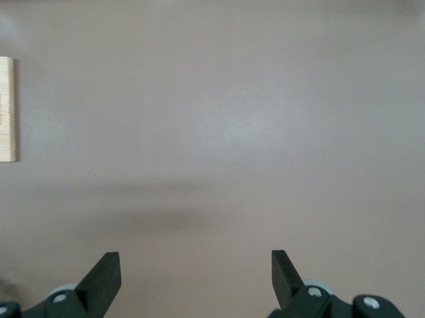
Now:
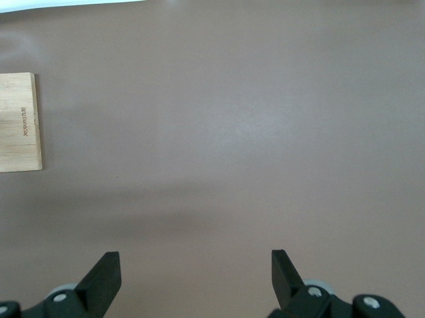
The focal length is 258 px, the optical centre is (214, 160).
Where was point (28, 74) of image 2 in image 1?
[6, 59]
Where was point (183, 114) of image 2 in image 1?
[170, 113]
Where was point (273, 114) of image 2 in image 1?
[264, 120]
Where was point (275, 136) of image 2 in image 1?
[265, 142]
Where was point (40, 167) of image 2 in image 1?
[13, 159]
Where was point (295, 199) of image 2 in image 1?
[280, 209]
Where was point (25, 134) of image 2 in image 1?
[0, 123]
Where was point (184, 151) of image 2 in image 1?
[168, 152]
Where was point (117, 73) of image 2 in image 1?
[102, 65]
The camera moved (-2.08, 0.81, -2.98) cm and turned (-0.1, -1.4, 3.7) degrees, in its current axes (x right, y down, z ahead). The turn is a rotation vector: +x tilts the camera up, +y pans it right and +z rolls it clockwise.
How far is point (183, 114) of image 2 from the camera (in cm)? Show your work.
Same point in image 1: (170, 113)
Lens distortion: small
With the camera's turn undone = (170, 113) rotated by (0.1, 1.4, -3.7) degrees = (174, 115)
Disparity in x = 174 - 183 = -9 px, too small to triangulate
Depth ≈ 63.6 cm
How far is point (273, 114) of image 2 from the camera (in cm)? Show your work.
Same point in image 1: (264, 120)
Lens distortion: small
With the camera's turn undone = (264, 120) rotated by (0.1, 1.4, -3.7) degrees = (268, 116)
Disparity in x = 268 - 273 = -5 px, too small to triangulate
Depth ≈ 63.6 cm
